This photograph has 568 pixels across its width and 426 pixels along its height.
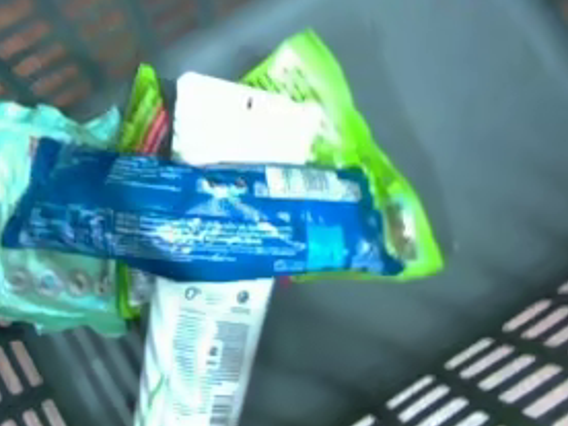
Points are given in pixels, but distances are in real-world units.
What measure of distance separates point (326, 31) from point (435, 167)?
4.12 inches

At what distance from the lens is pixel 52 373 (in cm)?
36.2

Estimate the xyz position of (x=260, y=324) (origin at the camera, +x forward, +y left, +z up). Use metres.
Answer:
(0.345, 0.013, -0.056)

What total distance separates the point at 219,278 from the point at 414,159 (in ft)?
0.48

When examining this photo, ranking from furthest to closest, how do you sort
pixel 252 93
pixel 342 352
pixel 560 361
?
pixel 342 352, pixel 252 93, pixel 560 361

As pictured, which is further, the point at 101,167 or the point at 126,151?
the point at 126,151

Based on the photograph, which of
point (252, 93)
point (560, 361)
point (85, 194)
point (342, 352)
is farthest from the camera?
point (342, 352)

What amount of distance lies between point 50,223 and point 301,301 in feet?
0.48

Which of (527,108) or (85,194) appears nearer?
(85,194)

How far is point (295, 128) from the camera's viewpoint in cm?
35.4

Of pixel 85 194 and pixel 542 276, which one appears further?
pixel 542 276

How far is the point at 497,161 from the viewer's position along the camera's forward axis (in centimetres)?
39.6

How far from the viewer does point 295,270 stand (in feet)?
1.04

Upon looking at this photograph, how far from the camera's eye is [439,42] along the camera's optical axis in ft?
1.33

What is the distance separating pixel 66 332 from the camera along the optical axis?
373 millimetres

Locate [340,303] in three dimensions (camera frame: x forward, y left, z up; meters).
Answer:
(0.384, -0.031, -0.050)

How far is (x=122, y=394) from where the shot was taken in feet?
1.23

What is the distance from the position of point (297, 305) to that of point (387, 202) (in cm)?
8.1

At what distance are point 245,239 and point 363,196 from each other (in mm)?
66

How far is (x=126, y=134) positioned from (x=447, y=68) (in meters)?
0.20

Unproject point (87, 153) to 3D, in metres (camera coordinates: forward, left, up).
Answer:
(0.331, 0.100, 0.030)

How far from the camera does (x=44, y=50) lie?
31.8 centimetres

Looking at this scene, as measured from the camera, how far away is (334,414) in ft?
1.23
